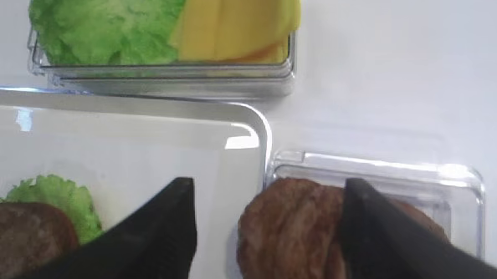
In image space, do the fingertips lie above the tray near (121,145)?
no

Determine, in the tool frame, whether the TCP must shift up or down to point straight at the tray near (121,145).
down

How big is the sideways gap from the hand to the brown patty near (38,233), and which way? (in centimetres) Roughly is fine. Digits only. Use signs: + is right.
-16

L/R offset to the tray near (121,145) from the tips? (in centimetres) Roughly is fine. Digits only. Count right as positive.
-12

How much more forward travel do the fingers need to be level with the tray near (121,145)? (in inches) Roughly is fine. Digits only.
9

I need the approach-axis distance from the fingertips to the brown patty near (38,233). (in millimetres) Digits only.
144

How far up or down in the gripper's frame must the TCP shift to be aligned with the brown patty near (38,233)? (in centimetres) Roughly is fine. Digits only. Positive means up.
-10

